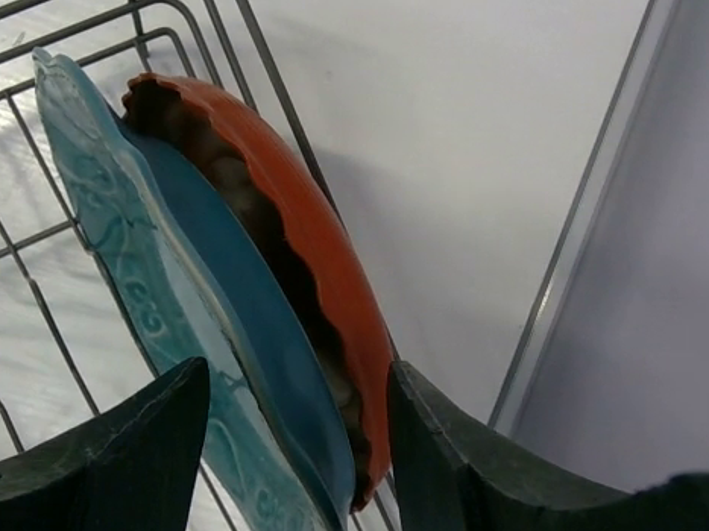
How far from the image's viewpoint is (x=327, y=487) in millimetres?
141

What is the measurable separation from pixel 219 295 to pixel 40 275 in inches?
7.82

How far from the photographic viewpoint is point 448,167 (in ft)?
1.03

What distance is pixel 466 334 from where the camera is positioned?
32.9 centimetres

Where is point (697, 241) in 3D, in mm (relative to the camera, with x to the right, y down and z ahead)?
(162, -11, 291)

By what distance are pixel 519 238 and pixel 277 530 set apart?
0.20 m

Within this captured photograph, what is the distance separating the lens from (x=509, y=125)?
317mm

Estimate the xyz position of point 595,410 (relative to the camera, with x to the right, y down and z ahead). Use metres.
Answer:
(0.128, 0.077, 0.320)

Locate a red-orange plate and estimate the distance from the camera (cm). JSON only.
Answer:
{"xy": [328, 264], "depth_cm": 15.3}

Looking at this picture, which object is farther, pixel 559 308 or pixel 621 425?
pixel 559 308

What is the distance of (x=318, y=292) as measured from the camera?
0.502ft

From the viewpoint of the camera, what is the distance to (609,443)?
0.991ft

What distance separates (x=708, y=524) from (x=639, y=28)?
0.35m

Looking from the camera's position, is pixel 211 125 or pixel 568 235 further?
pixel 568 235

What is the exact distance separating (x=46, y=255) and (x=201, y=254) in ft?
0.63

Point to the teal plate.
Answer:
[176,278]

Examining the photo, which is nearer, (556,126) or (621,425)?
(621,425)

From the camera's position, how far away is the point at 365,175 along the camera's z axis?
30.9cm

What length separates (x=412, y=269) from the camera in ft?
1.05
